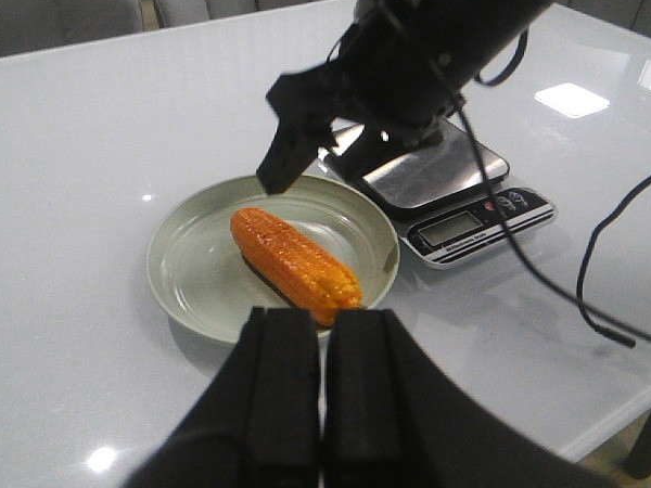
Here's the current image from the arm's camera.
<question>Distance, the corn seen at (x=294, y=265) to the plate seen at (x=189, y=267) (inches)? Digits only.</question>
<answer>3.9</answer>
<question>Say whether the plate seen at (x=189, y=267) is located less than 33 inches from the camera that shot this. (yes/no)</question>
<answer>yes</answer>
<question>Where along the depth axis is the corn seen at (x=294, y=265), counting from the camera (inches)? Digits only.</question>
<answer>15.1</answer>
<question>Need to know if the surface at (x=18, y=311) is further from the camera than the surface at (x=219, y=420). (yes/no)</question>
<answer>yes</answer>
